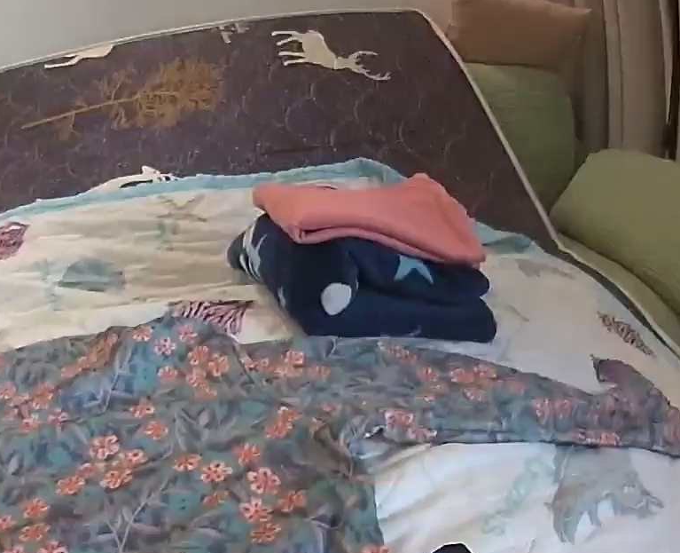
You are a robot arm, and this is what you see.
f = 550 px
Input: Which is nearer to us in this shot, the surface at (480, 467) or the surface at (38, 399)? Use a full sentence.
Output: The surface at (480, 467) and the surface at (38, 399) differ in depth, and the closer of them is the surface at (480, 467).
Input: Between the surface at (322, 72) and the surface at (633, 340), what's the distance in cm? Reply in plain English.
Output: Straight-line distance, the surface at (322, 72) to the surface at (633, 340): 86.5 centimeters.
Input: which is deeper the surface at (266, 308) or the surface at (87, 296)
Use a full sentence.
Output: For the surface at (266, 308) versus the surface at (87, 296), the deeper object is the surface at (87, 296).
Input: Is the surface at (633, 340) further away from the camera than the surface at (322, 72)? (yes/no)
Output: No
